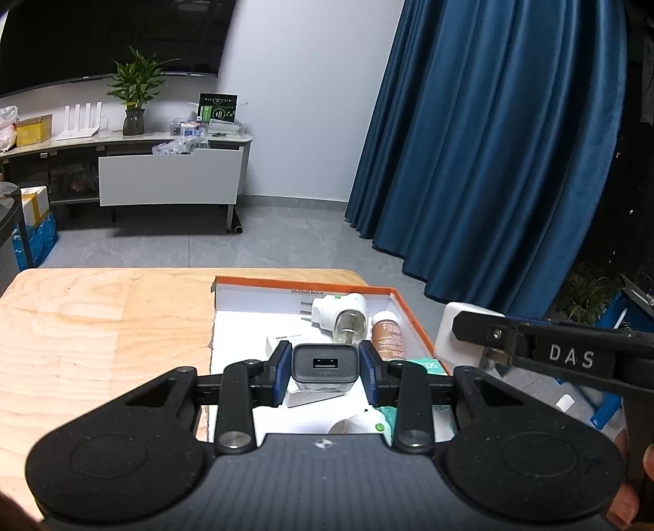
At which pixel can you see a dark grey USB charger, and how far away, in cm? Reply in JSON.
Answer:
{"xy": [325, 366], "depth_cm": 13.1}

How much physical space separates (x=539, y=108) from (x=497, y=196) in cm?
40.8

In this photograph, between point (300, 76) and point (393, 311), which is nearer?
point (393, 311)

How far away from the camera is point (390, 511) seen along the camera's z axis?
4.0cm

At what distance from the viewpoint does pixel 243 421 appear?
67 millimetres

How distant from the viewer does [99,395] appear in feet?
0.715

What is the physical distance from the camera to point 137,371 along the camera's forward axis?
0.847ft

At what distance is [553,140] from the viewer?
722 mm

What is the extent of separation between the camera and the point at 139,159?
38.33 inches

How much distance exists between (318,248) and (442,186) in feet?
2.183

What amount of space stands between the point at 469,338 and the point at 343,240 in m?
1.515

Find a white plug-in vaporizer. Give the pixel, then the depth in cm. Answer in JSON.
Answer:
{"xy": [341, 315], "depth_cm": 34.0}

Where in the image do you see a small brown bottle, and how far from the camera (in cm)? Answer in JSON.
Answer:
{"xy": [386, 335], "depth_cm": 35.2}

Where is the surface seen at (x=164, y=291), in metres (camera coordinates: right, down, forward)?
(-0.217, 0.016, 0.372)

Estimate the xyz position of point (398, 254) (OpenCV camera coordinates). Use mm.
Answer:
(402, -136, 1637)

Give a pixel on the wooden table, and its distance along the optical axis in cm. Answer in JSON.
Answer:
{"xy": [102, 327], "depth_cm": 28.8}

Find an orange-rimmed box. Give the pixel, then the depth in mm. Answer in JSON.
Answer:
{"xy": [413, 323], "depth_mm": 365}

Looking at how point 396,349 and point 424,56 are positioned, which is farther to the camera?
point 424,56

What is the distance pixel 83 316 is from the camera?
0.290 metres

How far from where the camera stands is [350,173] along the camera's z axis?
185.9cm

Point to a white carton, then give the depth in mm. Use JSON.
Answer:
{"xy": [269, 336], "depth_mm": 334}

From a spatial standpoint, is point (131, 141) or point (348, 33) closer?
point (131, 141)

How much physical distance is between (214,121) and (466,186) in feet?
4.006
